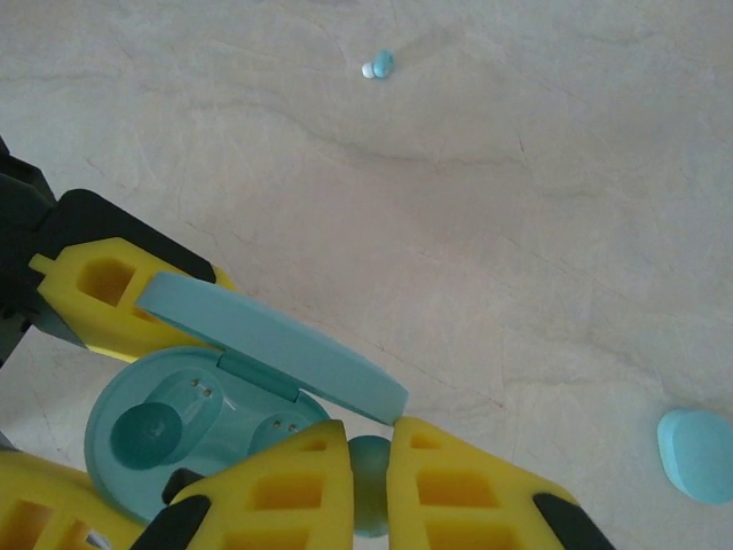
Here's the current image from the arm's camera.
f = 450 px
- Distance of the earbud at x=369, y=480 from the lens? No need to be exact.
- Approximately 0.08 metres.
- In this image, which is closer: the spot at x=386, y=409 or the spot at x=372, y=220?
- The spot at x=386, y=409.
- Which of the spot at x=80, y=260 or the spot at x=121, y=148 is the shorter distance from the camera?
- The spot at x=80, y=260.
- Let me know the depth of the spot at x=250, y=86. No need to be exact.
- Approximately 0.38 metres.
